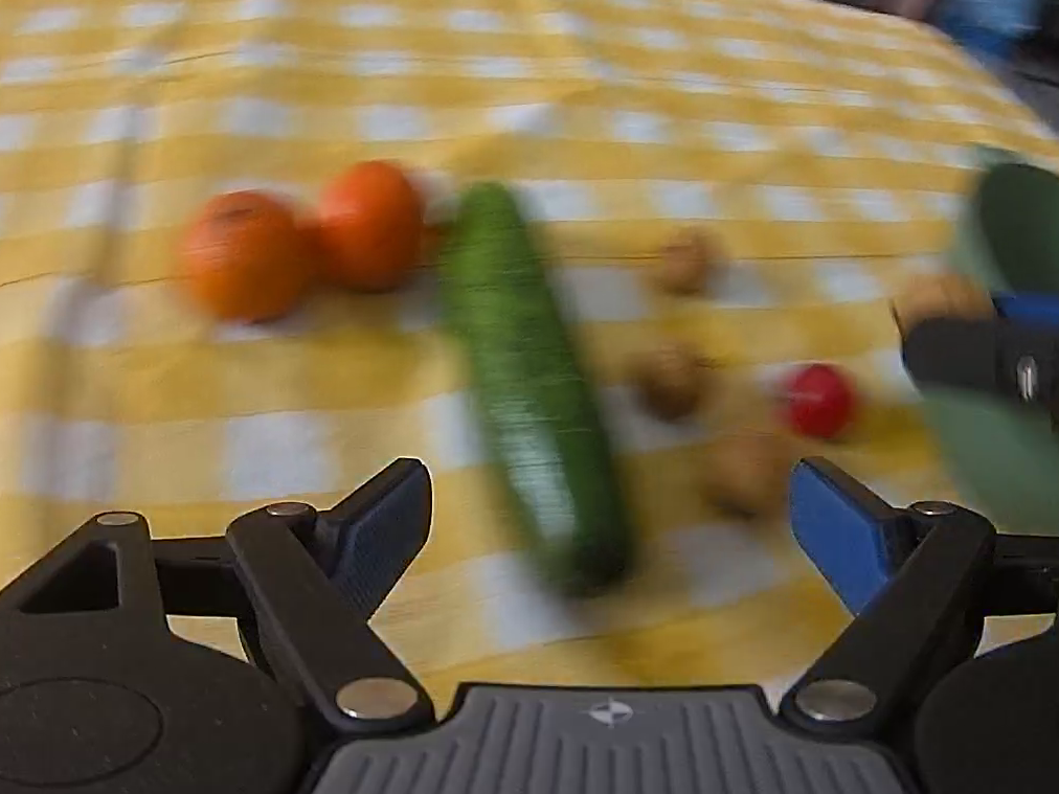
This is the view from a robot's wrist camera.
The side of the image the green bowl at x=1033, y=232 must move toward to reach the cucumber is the left.
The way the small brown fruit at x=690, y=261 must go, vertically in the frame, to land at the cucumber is down.
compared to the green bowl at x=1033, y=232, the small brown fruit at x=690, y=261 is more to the left in this shot.
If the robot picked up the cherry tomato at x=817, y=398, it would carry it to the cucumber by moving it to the left in the frame.
